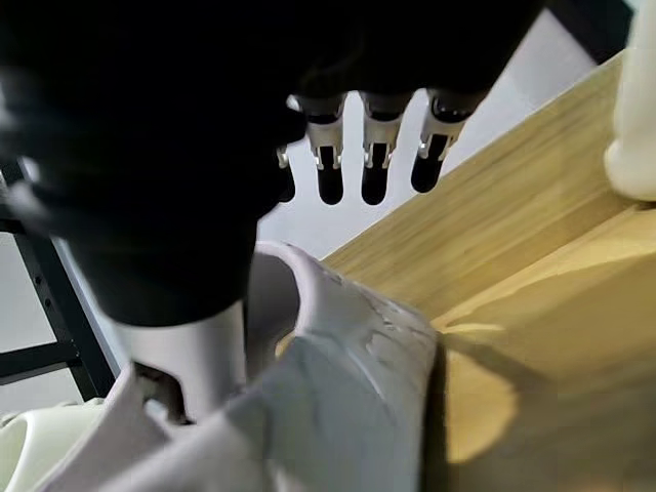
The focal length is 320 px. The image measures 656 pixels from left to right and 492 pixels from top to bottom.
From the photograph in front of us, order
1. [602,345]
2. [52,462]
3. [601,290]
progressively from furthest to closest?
[52,462], [601,290], [602,345]

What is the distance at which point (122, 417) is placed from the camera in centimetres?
6.5

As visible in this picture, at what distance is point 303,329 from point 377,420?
1.18 inches

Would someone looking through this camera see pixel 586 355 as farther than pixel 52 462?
No

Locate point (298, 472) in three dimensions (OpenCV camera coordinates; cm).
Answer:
(-0.3, 4.1, 6.3)

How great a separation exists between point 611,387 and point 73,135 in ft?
0.344

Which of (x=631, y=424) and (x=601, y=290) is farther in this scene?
(x=601, y=290)

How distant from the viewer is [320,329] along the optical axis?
3.38 inches

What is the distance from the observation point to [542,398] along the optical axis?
74 mm

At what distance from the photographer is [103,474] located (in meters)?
0.059

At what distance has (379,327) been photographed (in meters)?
0.110

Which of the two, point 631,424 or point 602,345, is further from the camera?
point 602,345

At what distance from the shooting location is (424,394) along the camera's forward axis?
10.4 centimetres

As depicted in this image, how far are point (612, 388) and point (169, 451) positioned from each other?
86mm

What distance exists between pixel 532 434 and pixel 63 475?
0.300 feet

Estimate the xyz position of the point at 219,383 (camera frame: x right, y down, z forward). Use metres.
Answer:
(-0.019, 0.024, 0.064)

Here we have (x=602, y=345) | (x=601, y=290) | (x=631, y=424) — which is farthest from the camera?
(x=601, y=290)

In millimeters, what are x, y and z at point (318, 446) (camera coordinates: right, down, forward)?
(1, 39, 68)

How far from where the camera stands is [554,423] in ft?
0.216

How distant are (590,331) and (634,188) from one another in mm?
126

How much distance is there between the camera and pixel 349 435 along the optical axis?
0.075m

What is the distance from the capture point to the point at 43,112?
0.041 metres
